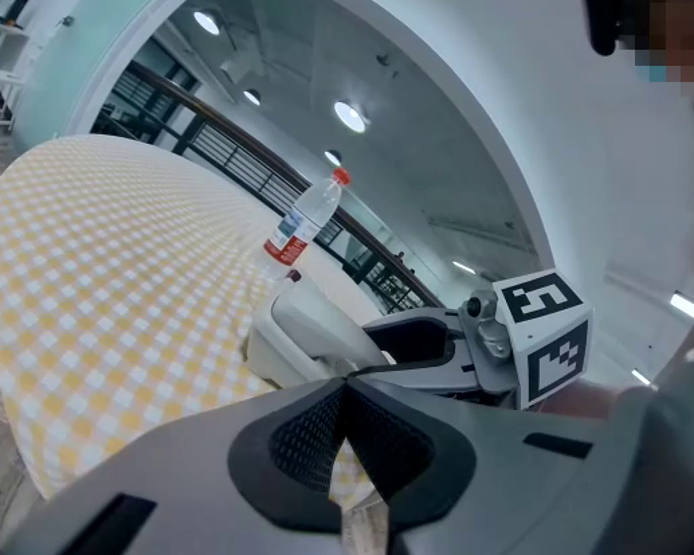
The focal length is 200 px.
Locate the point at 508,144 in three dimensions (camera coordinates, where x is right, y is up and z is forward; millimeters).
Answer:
(1147, 943, 1065)

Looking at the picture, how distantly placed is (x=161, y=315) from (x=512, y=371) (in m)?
0.285

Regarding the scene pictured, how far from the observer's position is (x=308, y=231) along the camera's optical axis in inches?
13.14

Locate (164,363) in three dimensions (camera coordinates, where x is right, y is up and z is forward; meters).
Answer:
(-0.134, -0.063, 0.112)

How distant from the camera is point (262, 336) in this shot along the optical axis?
0.142 metres

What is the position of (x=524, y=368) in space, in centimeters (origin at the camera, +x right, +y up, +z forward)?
(12.2, -6.3, 10.7)

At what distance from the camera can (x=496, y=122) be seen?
3.289ft

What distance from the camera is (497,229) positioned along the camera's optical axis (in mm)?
3823

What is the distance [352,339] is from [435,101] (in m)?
3.760

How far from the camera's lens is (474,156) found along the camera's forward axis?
2791 millimetres

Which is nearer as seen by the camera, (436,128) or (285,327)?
(285,327)

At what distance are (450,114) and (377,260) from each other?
2979mm

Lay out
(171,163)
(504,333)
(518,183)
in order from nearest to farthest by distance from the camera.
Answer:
(504,333) < (171,163) < (518,183)

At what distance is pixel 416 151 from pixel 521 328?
185.78 inches

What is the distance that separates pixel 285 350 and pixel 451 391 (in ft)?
0.416

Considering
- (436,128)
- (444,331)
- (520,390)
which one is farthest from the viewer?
(436,128)

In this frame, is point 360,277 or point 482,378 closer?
point 482,378

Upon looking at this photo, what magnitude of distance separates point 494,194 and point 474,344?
14.060 ft

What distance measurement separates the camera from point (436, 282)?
17.876ft

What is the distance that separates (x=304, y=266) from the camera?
1.814ft

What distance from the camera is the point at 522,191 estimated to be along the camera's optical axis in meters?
1.282

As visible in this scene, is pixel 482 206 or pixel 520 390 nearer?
pixel 520 390

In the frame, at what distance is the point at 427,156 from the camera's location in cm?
366.3
